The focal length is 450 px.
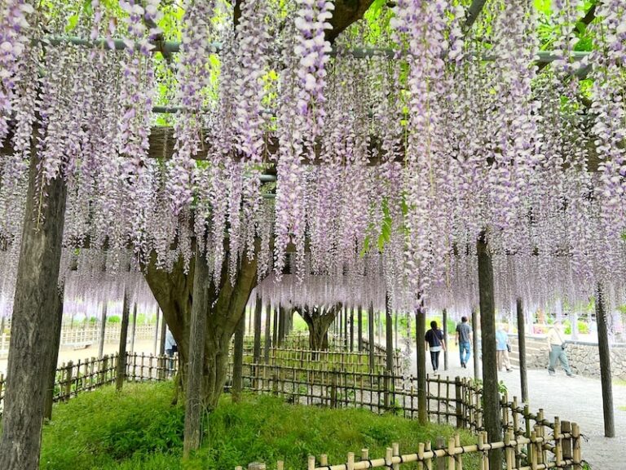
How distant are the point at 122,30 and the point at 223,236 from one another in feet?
9.83

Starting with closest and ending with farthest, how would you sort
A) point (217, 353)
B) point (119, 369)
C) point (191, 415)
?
1. point (191, 415)
2. point (217, 353)
3. point (119, 369)

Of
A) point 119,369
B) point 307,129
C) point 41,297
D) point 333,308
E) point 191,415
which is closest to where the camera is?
point 307,129

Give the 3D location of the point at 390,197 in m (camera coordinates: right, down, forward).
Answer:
(0.58, -0.28, 3.37)

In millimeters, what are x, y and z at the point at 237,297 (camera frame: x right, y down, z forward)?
(-1081, 894, 6434)

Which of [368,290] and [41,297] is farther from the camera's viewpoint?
[368,290]

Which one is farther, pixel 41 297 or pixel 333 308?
pixel 333 308

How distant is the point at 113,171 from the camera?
3043 millimetres

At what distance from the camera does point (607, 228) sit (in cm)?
345

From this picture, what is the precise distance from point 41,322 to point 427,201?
228 cm

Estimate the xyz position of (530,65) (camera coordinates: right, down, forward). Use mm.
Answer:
(1082, -842, 2234)

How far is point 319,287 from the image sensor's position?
405 inches

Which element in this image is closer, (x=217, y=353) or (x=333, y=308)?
(x=217, y=353)

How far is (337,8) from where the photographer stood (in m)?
1.88

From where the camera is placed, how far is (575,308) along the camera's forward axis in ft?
40.8

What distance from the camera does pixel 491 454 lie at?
13.0 feet

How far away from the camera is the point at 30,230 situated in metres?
2.58

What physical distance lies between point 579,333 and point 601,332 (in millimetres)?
14192

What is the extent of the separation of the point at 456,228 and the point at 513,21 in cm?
283

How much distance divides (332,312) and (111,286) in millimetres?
7667

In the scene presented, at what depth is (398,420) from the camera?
6.80 meters

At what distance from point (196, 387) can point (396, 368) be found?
7.94m

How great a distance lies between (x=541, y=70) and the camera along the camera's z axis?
2.73 m
